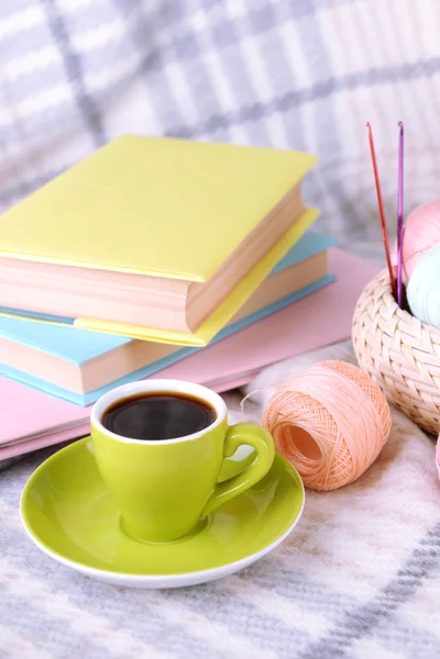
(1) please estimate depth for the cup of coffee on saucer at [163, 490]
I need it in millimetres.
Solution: The camera is 677 mm from the cup of coffee on saucer at [163, 490].
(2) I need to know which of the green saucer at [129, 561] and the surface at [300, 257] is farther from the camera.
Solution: The surface at [300, 257] is the more distant one.
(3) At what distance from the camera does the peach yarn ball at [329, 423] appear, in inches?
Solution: 29 in or so.
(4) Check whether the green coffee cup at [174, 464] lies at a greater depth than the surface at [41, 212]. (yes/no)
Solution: no
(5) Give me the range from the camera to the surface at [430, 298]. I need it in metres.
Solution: The camera is 0.75 m from the surface at [430, 298].
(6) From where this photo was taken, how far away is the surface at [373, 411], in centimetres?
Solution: Maybe 74 cm.
